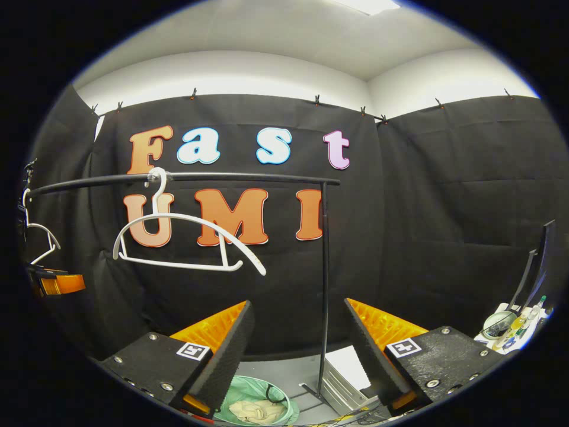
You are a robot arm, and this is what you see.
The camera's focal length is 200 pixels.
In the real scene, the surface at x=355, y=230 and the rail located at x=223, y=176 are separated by 103cm, point to point.
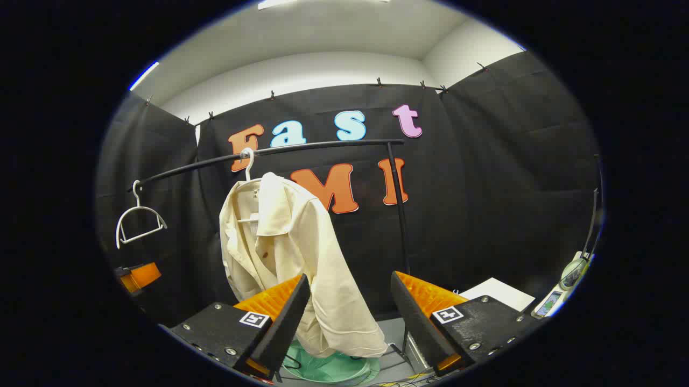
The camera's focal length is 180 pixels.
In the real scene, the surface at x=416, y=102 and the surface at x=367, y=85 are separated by 42cm, point to point.
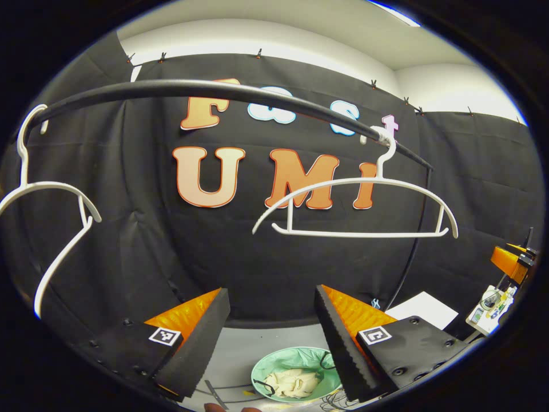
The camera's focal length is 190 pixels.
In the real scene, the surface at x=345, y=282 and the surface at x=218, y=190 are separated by 101cm, point to point.
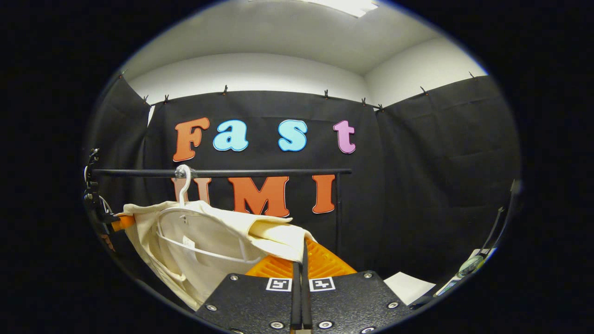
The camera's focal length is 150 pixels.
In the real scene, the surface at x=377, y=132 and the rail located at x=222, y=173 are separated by 137cm, point to point.
